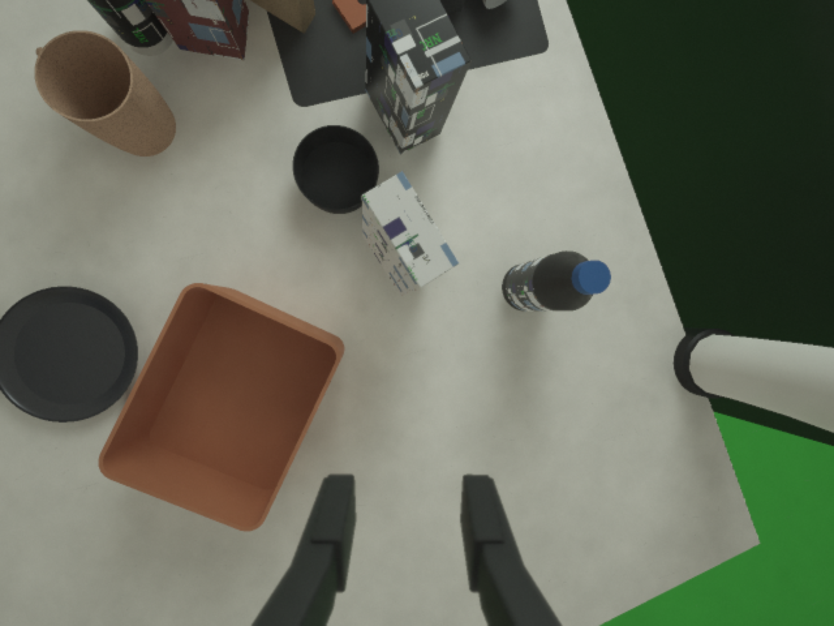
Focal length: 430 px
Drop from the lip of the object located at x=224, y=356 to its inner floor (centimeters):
8.7 cm
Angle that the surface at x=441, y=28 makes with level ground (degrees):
0°
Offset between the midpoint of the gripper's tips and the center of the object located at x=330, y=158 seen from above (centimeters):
21.8 cm
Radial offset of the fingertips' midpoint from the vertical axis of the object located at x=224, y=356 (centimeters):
15.1 cm
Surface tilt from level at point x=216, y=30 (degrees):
90°
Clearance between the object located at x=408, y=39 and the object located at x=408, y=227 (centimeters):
8.0 cm
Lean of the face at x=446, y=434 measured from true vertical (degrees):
90°
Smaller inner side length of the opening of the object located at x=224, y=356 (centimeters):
15.5 cm
